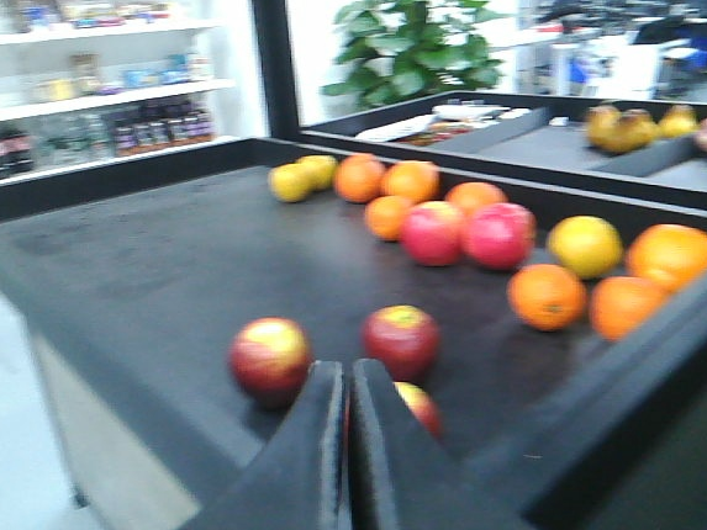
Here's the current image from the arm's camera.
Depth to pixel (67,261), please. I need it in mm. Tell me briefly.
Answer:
The range from the camera to pixel (67,261) is 996 millimeters.
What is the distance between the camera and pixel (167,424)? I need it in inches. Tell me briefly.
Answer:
Measured from the camera, pixel (167,424) is 20.1 inches away.
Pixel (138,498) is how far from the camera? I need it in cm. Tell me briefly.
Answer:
The camera sees pixel (138,498) at a depth of 95.8 centimeters.
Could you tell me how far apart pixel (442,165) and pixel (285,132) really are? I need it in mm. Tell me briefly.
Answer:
Between pixel (442,165) and pixel (285,132), the distance is 489 millimeters.
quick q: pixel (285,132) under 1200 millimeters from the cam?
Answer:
No
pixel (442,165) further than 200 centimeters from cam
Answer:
No
